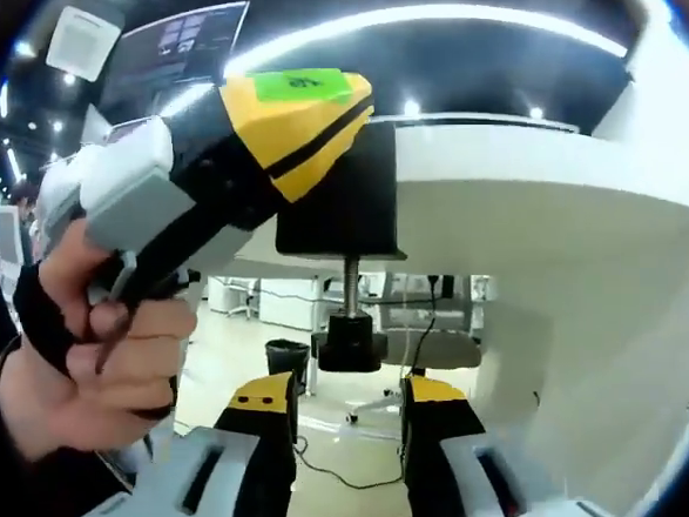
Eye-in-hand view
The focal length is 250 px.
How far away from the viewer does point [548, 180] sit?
Roughly 6.5 cm.
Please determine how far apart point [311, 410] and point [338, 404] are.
Roughly 15.6 cm.
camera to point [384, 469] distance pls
Roughly 62.9 cm.
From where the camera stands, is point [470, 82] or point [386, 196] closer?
Point [386, 196].
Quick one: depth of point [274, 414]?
Roughly 7.1 cm.
